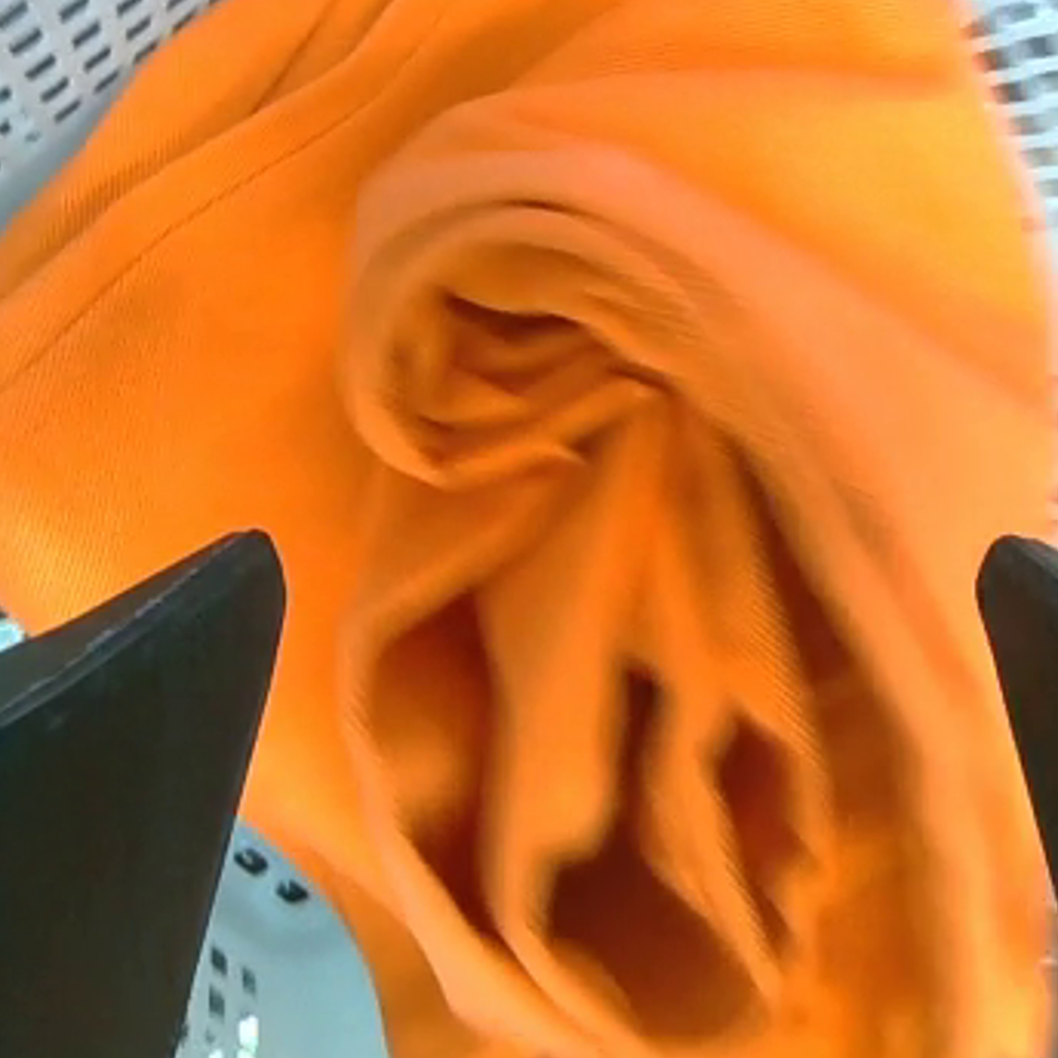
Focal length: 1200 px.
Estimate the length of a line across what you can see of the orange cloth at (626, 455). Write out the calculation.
Physical span ≈ 25.2 cm
Edge pixels: (224, 2), (1050, 931)
Span in the image = √((1050 − 224)² + (931 − 2)²) = 1243 px
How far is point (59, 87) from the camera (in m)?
0.238
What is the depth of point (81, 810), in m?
0.094
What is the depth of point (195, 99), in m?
0.252
